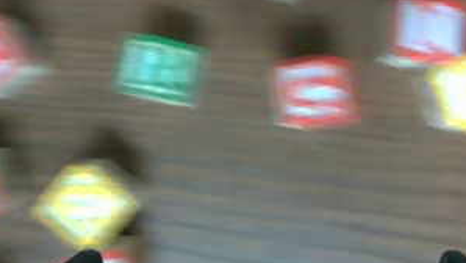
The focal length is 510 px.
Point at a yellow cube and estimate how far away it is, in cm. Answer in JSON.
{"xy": [85, 207], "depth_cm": 23.3}
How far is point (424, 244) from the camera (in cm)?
26.6
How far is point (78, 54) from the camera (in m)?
0.264
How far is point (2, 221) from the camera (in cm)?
26.1
